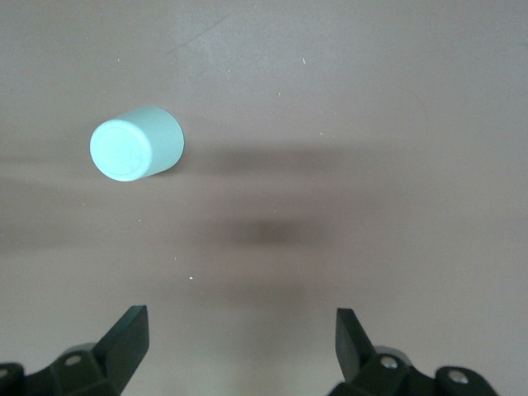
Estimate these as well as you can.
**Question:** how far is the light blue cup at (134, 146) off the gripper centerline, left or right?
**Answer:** 10.5 cm to the left

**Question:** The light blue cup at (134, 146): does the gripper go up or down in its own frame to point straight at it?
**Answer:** up

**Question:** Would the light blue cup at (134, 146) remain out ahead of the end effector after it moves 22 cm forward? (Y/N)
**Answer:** N

